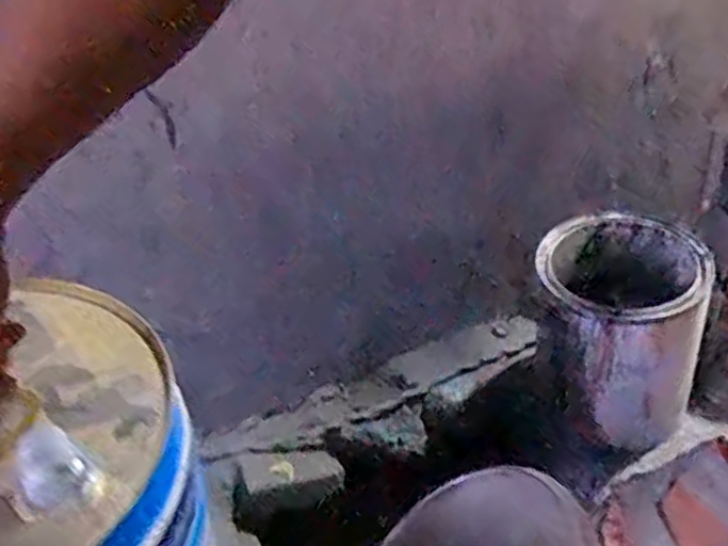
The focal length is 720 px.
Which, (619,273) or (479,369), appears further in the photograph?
(479,369)

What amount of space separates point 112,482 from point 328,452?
0.47 meters

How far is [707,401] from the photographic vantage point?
2.598 feet

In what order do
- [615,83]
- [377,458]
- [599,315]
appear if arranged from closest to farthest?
[599,315], [615,83], [377,458]

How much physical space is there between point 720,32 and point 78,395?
0.70 metres

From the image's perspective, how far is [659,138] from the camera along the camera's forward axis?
2.555ft

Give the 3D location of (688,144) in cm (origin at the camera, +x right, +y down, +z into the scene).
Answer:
(35.2, -13.9, 77.2)

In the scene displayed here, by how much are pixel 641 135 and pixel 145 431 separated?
0.60 metres

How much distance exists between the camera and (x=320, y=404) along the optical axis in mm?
874

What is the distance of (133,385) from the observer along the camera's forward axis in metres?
0.47

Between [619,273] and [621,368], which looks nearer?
[621,368]

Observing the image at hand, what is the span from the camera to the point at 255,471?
0.85 meters

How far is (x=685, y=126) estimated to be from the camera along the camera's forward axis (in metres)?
0.77

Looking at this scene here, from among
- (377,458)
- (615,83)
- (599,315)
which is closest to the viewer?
(599,315)

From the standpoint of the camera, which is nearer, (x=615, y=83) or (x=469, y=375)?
(x=615, y=83)

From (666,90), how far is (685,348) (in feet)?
0.90

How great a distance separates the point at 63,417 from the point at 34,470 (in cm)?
5.4

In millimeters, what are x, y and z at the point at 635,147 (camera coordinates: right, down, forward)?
(299, -137, 783)

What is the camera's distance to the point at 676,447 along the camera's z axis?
0.78 metres

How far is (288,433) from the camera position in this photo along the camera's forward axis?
34.02 inches

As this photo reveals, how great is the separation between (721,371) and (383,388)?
38.7 centimetres

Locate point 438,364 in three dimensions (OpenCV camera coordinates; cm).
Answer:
(9.2, 11.3, 89.1)

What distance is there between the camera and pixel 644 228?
0.78 m
